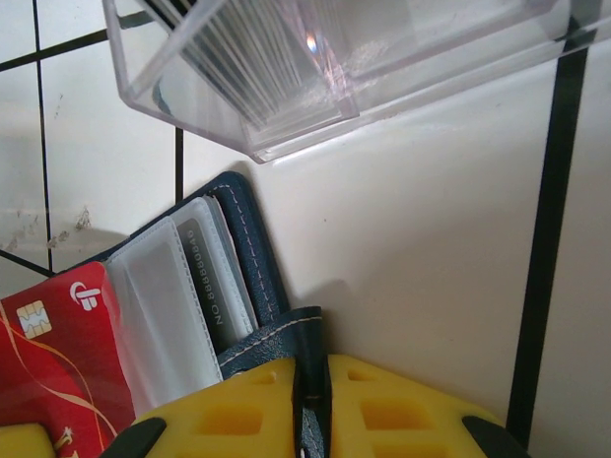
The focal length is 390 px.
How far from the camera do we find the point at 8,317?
0.408 ft

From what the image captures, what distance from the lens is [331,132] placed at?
0.086 meters

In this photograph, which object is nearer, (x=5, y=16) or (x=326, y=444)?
(x=326, y=444)

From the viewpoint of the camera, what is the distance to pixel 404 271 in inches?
3.19

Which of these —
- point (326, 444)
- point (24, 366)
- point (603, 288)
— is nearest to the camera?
point (603, 288)

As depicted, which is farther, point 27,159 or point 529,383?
point 27,159

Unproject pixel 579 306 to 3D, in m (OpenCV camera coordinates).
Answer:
(0.045, 0.013, 0.064)

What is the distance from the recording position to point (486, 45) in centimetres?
6.8

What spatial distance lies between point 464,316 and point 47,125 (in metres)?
0.187

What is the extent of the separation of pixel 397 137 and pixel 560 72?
0.029 metres

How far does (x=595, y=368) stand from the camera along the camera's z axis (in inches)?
2.49

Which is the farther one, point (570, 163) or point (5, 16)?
point (5, 16)

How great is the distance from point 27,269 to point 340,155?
0.649 feet

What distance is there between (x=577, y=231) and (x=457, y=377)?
3.5 centimetres

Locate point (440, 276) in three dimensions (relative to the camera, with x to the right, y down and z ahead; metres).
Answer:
(0.027, 0.009, 0.077)

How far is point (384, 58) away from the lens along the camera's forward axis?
7.7cm

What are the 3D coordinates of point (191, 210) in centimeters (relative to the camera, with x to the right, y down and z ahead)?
(-3.1, -0.5, 10.5)

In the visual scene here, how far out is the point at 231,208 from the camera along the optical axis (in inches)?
4.01

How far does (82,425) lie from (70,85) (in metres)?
0.128

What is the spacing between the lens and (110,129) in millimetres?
142

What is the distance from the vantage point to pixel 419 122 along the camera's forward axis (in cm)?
7.7

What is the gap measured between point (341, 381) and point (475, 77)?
62 millimetres

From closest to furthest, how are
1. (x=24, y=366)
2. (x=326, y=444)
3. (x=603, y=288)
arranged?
(x=603, y=288), (x=326, y=444), (x=24, y=366)
